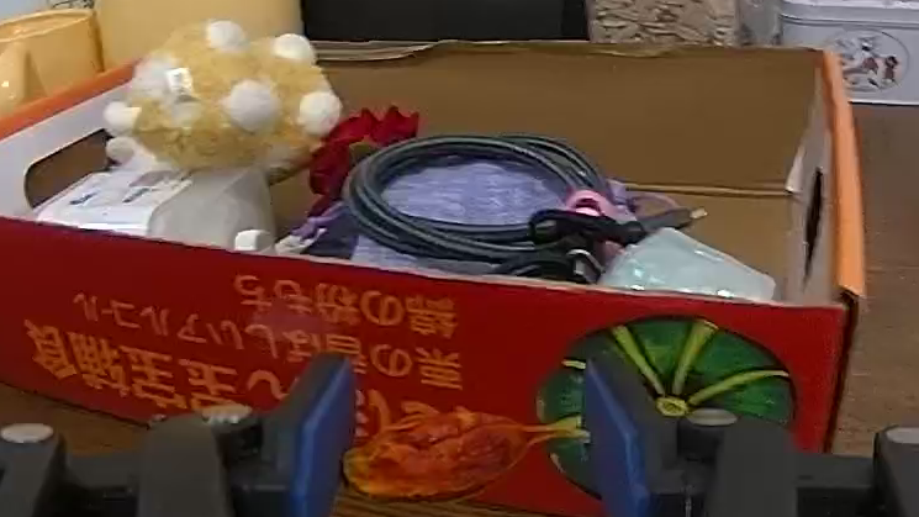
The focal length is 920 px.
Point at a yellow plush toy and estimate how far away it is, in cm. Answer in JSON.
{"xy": [210, 100], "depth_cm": 32.3}
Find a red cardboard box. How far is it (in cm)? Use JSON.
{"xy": [135, 328], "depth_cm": 24.8}
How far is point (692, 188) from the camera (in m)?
0.41
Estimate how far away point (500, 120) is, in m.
0.44
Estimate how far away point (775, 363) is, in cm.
18.5
